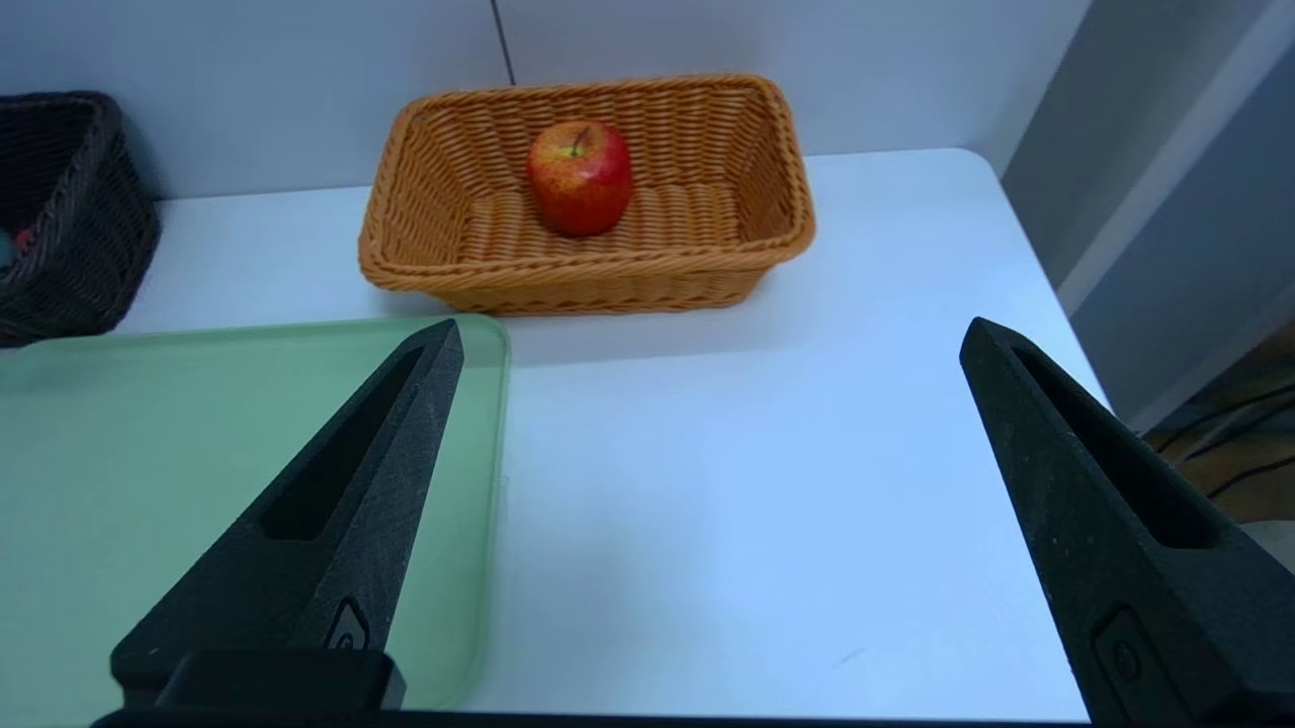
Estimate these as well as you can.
Physically, between the orange basket near x=456, y=239 and the apple, the wider object is the orange basket.
For the apple near x=578, y=160 to end up where the orange basket near x=456, y=239 is, the camera-frame move is 10 cm left, 4 cm down and 6 cm forward.
